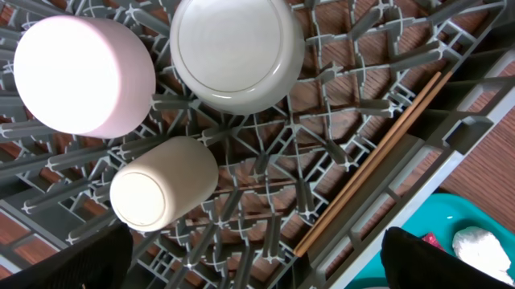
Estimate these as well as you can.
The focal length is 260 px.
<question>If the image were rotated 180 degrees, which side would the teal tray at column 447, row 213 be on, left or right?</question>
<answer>left</answer>
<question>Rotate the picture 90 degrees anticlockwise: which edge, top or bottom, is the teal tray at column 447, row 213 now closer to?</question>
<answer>top</answer>
